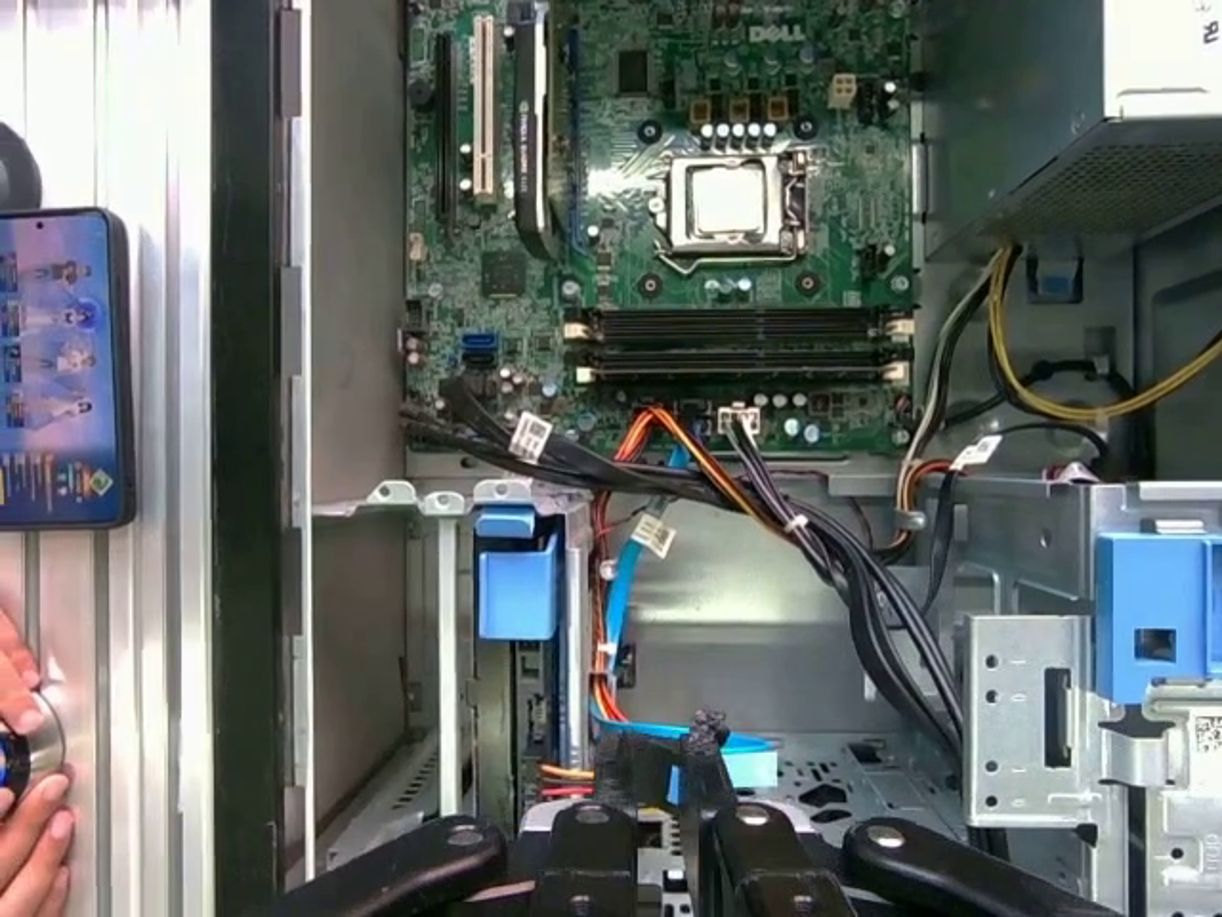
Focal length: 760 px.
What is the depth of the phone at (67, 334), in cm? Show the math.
Actual size ≈ 16.5 cm
Opposite edges: (67, 211), (67, 528)
Size in the image = 528 − 211 = 317 px
Depth = focal length × actual size ÷ size in the image = 760 × 16.5 ÷ 317 = 39.6 cm
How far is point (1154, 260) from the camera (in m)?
0.350
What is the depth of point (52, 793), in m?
0.394
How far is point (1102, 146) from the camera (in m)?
0.235
